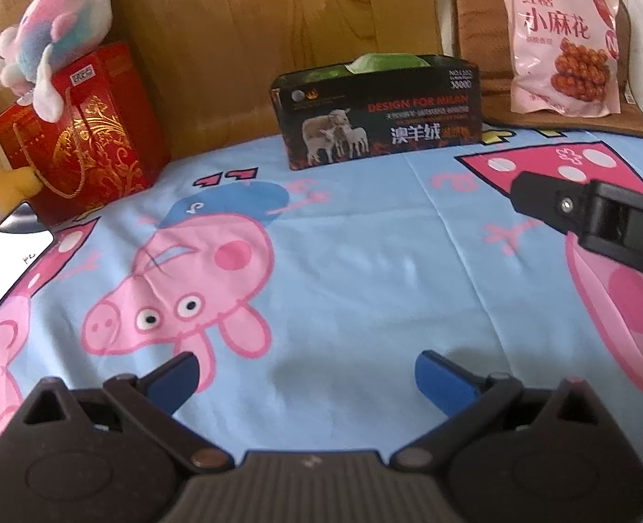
(1) Need depth of the point at (230, 281) from the camera.
Solution: 221 mm
(2) Tell me the distance from the viewpoint to the point at (226, 103).
Solution: 434 mm
(3) Please verify whether the lens is less than 900 mm from the point at (220, 166).
Solution: yes
(4) From the camera's point of view, which is nearer: the point at (289, 197) or the point at (371, 251)?
Solution: the point at (371, 251)
(5) Determine whether the point at (206, 278) or the point at (50, 387) is closer to the camera.
Solution: the point at (50, 387)
(6) What's the 3D distance the point at (230, 281) to the point at (220, 166)?
Solution: 209 mm
